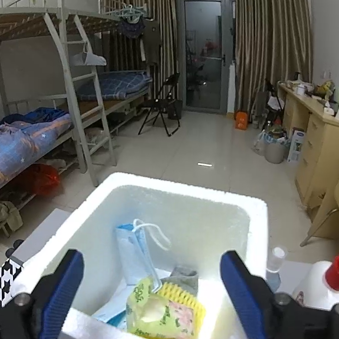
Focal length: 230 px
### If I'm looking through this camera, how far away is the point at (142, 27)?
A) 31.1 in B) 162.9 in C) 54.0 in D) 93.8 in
D)

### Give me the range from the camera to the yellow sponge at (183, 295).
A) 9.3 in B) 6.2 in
A)

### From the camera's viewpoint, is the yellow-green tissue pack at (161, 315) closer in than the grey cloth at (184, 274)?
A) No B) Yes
B)

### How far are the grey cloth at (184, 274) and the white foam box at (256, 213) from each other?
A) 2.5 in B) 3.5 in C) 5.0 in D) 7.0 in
C)

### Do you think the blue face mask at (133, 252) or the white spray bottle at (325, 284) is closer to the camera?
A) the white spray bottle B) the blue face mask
A)

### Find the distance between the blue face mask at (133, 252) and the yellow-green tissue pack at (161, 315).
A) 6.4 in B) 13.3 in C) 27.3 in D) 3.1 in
D)

